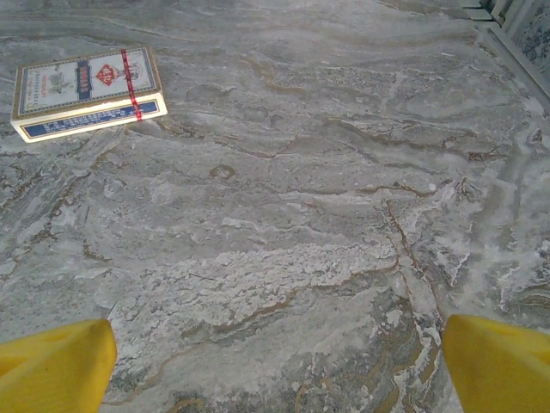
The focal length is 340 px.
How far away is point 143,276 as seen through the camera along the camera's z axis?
16.0 cm

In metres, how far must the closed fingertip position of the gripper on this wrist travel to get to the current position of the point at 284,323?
0.06

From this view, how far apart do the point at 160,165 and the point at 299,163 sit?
3.31 inches

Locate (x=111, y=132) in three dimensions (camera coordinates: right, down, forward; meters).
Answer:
(-0.107, -0.049, 0.216)

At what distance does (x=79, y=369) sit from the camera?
0.08m

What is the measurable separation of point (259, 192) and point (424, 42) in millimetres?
224

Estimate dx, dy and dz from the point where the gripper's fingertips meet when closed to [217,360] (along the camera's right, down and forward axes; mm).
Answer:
(-25, 28, 46)

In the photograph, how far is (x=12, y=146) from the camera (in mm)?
207

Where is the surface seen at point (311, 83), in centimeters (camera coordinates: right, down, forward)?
(2.7, -9.3, 25.4)

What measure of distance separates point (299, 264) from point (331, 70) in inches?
6.81

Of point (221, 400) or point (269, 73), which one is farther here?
point (269, 73)

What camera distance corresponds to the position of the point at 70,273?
0.16 meters

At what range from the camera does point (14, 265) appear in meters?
0.16

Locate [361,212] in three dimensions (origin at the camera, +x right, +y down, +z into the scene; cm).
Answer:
(4.7, 0.3, 18.5)

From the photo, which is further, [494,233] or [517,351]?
[494,233]

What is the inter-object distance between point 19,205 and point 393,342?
20.4 cm

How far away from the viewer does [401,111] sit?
0.24 m

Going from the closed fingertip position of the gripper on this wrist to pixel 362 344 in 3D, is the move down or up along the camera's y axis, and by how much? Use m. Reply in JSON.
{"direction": "down", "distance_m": 0.024}

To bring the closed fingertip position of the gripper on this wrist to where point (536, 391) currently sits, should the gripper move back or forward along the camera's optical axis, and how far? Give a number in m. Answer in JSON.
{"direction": "back", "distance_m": 0.031}

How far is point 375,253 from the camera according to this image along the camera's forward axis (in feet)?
0.56

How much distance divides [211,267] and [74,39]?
25.2 centimetres

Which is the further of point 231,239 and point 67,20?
point 67,20

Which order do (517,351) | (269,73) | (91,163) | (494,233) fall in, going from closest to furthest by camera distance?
(517,351)
(494,233)
(91,163)
(269,73)

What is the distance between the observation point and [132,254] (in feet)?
0.55

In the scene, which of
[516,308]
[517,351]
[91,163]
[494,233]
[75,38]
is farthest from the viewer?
[75,38]

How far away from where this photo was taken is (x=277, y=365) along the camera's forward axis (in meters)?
0.14

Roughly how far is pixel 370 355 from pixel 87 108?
20.9cm
